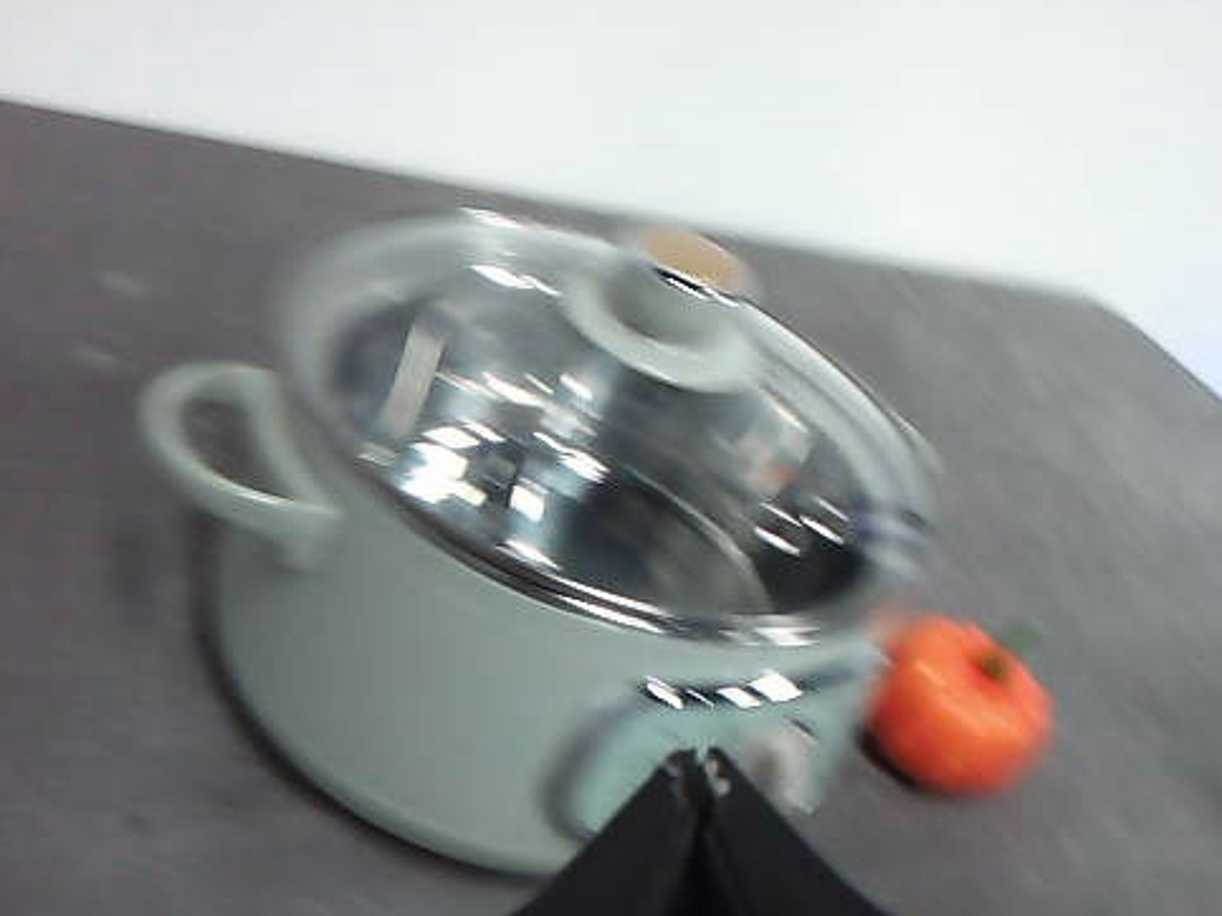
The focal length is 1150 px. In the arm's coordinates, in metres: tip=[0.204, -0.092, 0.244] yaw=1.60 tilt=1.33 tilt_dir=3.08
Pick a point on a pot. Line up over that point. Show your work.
Pot: at (454, 681)
Going straight down, the gripper lands: below the image
Offset right in the image ≈ -0.023 m
Offset up in the image ≈ 0.162 m
Image right, in the arm's axes = (cos(yaw), sin(yaw)) = (cos(1.60), sin(1.60)) = (-0.029, 1.000)
Image up, in the arm's axes = (-sin(yaw), cos(yaw)) = (-1.000, -0.029)
Move = offset right × image right + offset up × image up = -0.023 × (-0.029, 1.000) + 0.162 × (-1.000, -0.029) = (-0.161, -0.028) m
Goal = tip + move = (0.204, -0.092) + (-0.161, -0.028) = (0.043, -0.120) m
Distance to move = √((-0.161)² + (-0.028)²) = 0.163 m
Lined up already (within 0.02 m)? 0.163 ≥ 0.02, so no
